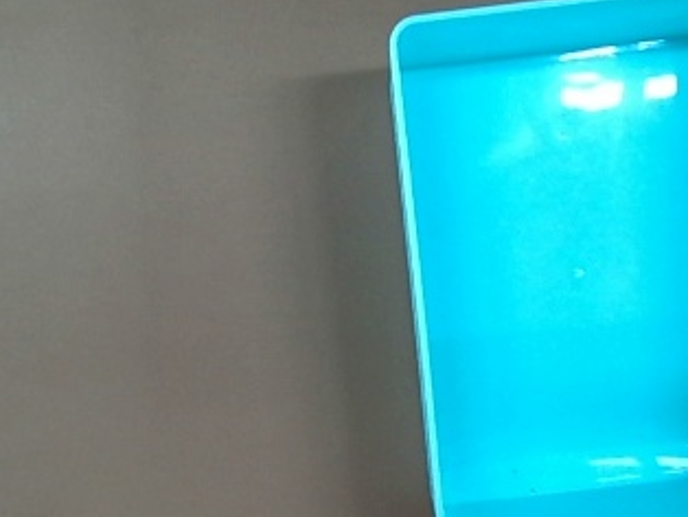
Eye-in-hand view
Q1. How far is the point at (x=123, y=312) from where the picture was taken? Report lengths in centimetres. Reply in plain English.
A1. In camera coordinates, the point at (x=123, y=312) has a depth of 56.4 centimetres.

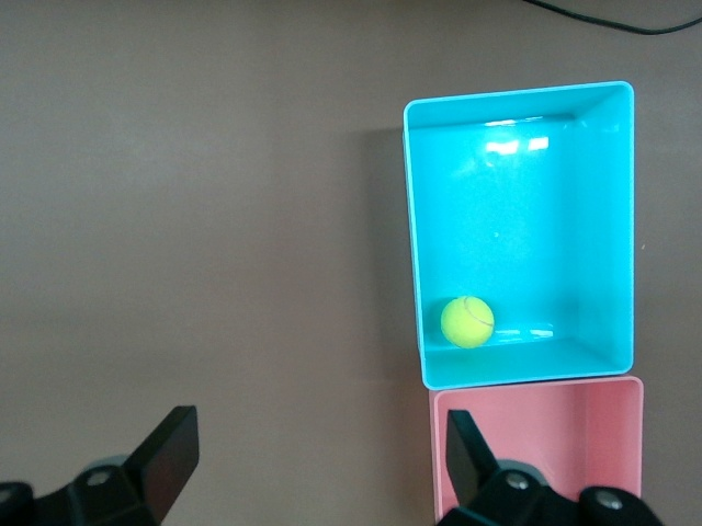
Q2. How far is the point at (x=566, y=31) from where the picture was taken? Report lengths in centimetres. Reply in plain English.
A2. In camera coordinates, the point at (x=566, y=31) has a depth of 52.2 centimetres.

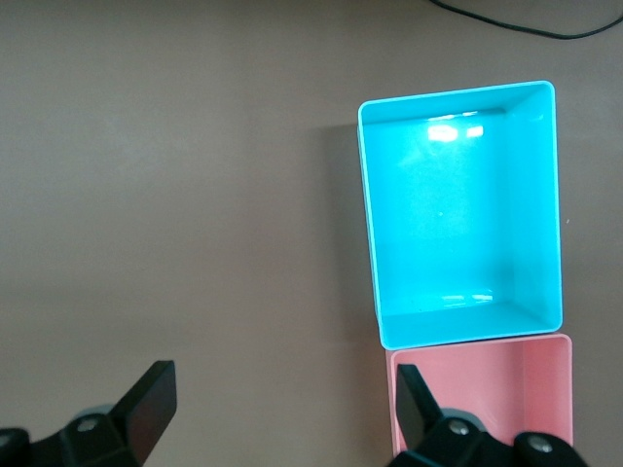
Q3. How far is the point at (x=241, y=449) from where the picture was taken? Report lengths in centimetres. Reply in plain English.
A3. In camera coordinates, the point at (x=241, y=449) has a depth of 61.9 centimetres.

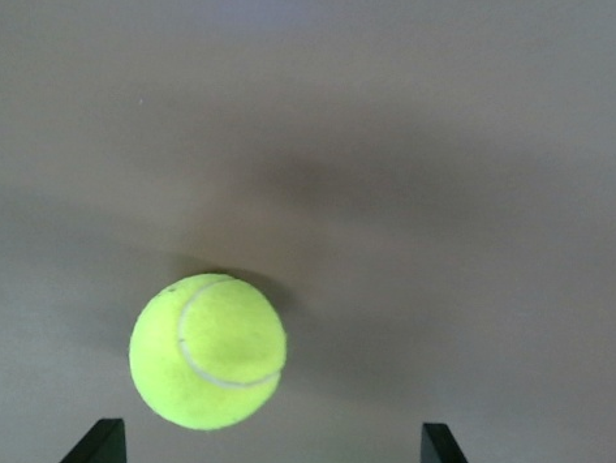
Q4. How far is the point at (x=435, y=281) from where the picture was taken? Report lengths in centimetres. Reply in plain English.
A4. In camera coordinates, the point at (x=435, y=281) has a depth of 24.5 centimetres.

